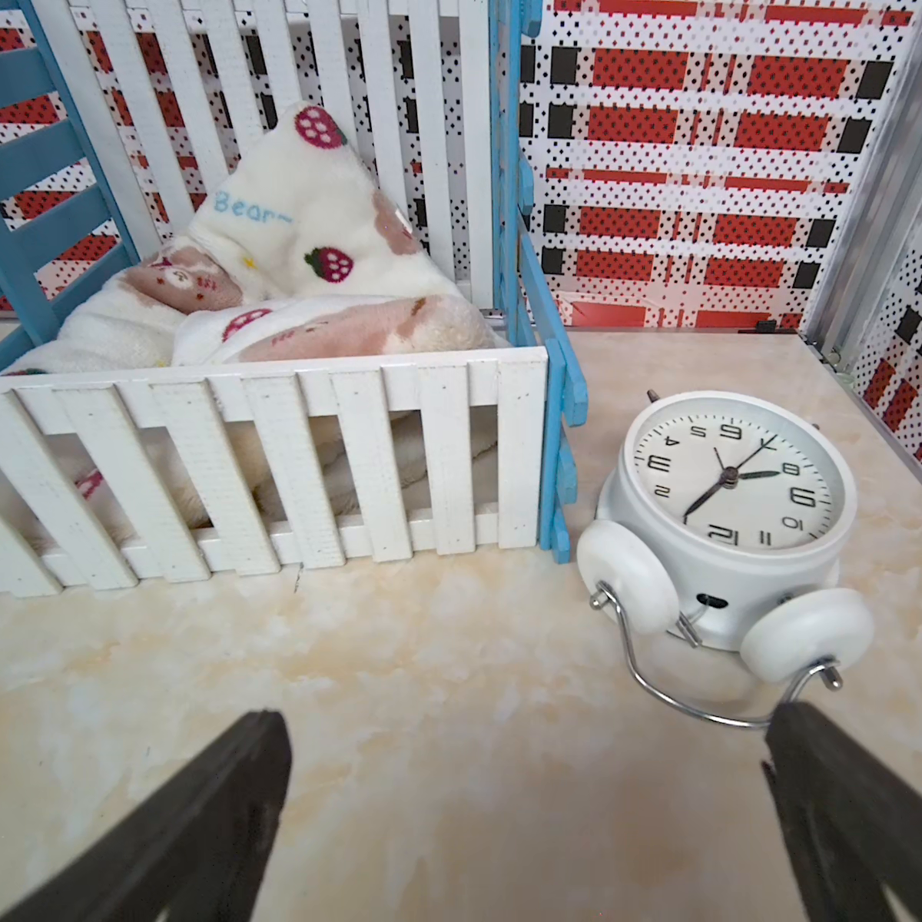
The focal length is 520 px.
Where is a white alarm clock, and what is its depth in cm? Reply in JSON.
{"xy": [713, 542], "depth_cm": 20.4}
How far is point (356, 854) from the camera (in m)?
0.17
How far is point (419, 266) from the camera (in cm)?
38.1
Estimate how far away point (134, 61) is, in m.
0.34
